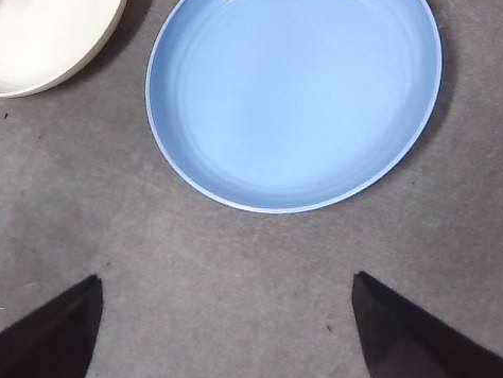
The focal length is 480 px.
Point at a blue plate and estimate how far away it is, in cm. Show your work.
Position in the image: (294, 75)
Opposite edges: (146, 76), (440, 76)
Span in the image = 440 - 146 = 294 px
True span ≈ 20.2 cm
Distance from the camera = focal length · true span / span in the image = 480 · 20.2 / 294 = 33.0 cm
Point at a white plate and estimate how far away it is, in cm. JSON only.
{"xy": [33, 6], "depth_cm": 42.7}
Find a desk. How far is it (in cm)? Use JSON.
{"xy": [229, 272], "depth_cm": 32.5}
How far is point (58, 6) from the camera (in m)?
0.418
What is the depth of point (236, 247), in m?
0.328
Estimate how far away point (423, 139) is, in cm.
31.3
